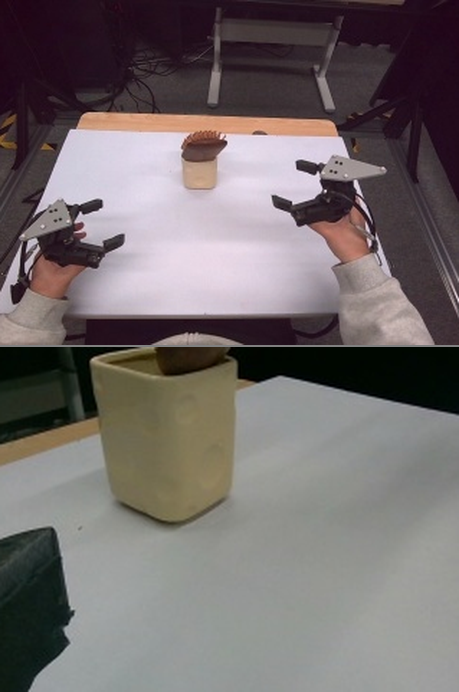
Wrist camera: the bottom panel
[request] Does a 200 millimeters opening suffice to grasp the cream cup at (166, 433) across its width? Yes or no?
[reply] yes
